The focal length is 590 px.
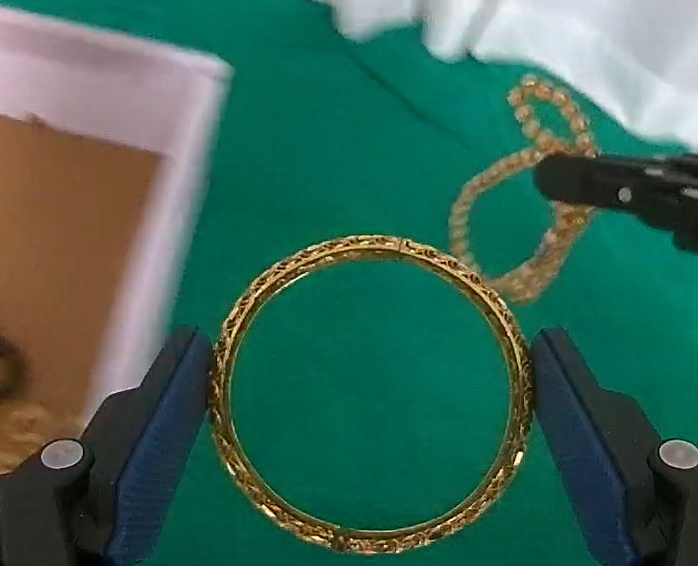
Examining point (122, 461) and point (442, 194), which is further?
point (442, 194)

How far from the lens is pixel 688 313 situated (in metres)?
0.59

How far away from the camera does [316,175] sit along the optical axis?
51.5 cm

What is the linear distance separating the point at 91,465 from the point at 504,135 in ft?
2.06

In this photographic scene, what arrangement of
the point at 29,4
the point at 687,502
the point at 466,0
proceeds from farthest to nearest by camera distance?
1. the point at 466,0
2. the point at 29,4
3. the point at 687,502

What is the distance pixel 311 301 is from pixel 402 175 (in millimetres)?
175

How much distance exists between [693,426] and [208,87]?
545mm

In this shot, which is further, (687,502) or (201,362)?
(201,362)

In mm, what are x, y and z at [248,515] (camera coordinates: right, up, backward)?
(-65, -152, -355)

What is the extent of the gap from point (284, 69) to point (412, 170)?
6.75 inches

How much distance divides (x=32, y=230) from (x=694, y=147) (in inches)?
34.48

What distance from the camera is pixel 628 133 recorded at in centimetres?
73.7

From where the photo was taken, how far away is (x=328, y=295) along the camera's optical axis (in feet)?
1.49

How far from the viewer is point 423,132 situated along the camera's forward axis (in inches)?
23.48

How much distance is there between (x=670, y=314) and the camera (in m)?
0.58

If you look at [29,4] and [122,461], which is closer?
[122,461]

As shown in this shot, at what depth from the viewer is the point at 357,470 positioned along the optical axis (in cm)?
39.3

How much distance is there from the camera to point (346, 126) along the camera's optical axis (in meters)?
0.56

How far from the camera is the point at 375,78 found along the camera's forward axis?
2.020 ft

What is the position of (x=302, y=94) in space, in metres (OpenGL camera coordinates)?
(-0.048, 0.187, -0.564)

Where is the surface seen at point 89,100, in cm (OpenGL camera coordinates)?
(-20.8, 13.8, -41.6)

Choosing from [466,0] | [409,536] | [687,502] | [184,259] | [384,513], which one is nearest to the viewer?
[687,502]

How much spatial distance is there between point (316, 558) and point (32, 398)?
20.7 cm
